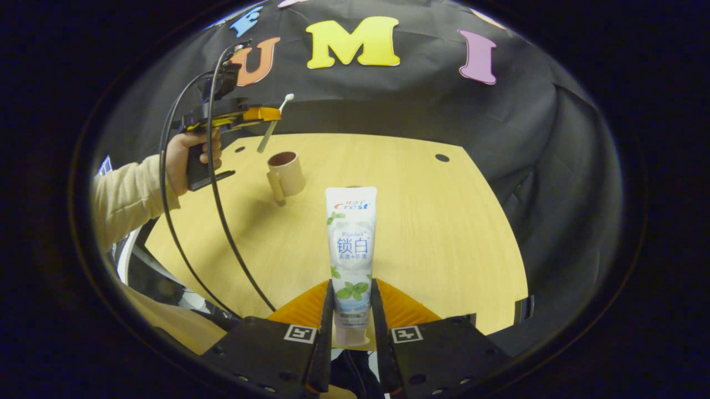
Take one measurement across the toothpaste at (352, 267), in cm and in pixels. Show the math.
Real size ≈ 2.9 cm
Edges: (330, 267), (372, 267)
Size in pixels = 372 - 330 = 42 px
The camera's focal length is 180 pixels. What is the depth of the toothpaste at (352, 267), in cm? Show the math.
Depth = focal length × real size / size in pixels = 180 × 2.9 / 42 = 12.4 cm
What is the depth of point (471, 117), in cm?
48.8
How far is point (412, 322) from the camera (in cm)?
7.5
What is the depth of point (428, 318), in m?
0.076
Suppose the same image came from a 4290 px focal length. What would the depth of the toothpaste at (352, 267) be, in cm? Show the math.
Depth = focal length × real size / size in pixels = 4290 × 2.9 / 42 = 296.2 cm
